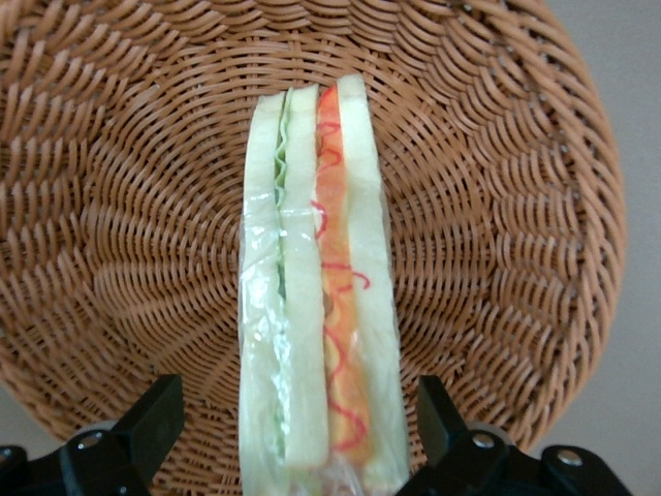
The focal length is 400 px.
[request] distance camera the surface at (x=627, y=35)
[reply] 18.0 centimetres
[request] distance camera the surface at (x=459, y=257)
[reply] 20.7 centimetres
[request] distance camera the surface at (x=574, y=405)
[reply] 24.3 centimetres
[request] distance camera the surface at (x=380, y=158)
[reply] 19.4 centimetres
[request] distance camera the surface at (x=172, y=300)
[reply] 22.4 centimetres
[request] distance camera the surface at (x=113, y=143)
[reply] 19.7 centimetres
